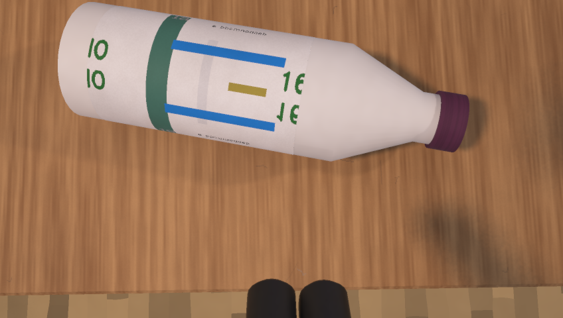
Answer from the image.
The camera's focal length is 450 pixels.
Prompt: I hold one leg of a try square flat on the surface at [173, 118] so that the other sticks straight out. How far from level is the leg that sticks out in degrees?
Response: 33

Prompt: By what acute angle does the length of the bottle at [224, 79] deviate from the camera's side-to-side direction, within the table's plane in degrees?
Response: 11

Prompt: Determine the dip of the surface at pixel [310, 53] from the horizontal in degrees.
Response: 30

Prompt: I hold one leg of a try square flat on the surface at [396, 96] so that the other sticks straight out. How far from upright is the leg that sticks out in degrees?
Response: 26

